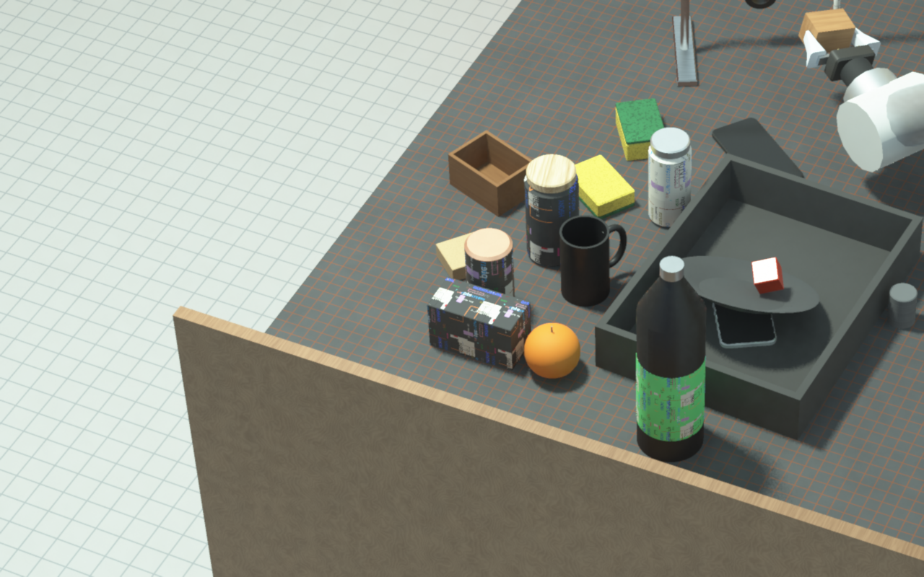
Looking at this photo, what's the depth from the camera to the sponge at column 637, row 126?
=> 13.6 ft
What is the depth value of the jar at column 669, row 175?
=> 13.0 ft
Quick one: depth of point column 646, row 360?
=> 11.8 ft
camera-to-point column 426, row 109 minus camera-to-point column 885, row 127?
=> 5.5 ft
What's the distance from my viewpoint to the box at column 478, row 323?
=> 12.5 ft
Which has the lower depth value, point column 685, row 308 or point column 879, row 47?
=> Point column 685, row 308
